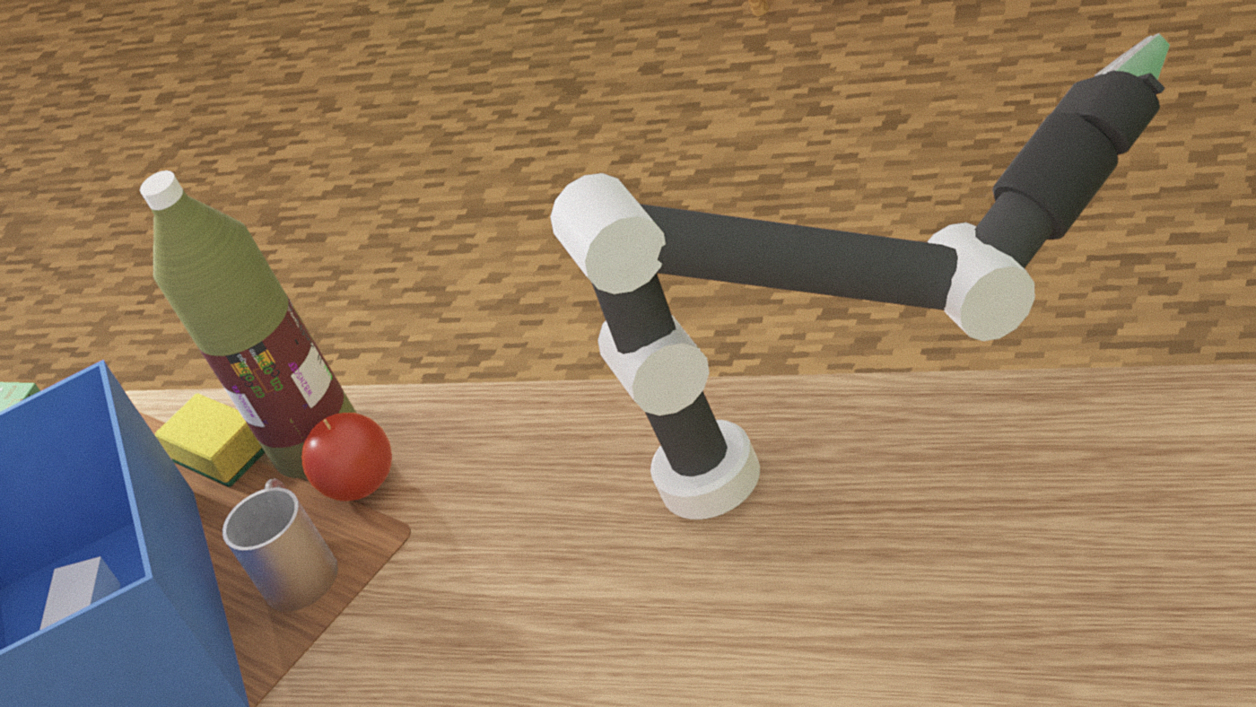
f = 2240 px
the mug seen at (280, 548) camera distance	6.0 feet.
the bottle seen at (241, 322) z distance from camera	6.1 feet.
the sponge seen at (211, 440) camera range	6.6 feet.
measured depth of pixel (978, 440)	5.7 feet.
